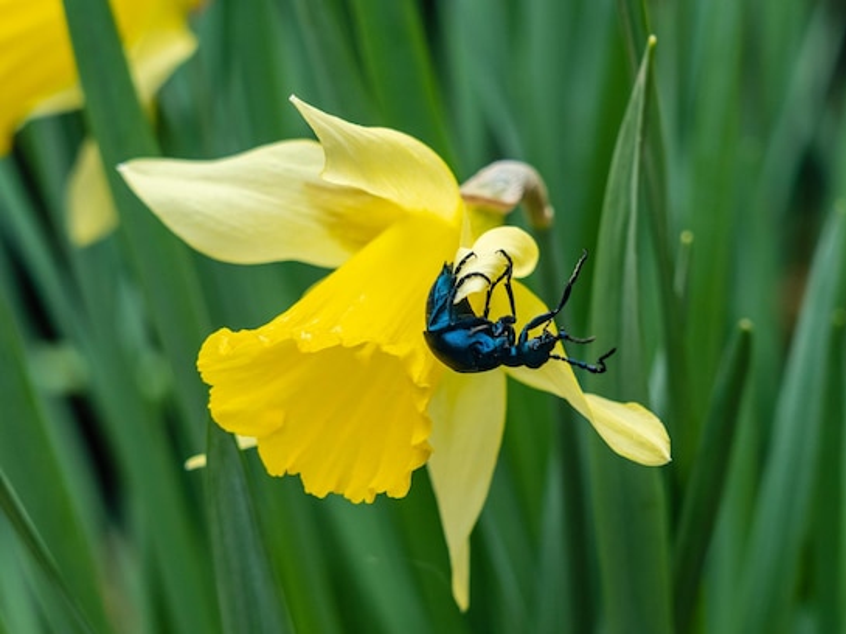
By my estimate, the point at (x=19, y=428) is 311 mm from the camera.
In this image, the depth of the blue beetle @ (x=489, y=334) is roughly 281 mm.
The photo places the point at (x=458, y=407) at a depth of 316 mm.
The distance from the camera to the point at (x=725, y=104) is 403 mm.
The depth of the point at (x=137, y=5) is 383 mm.
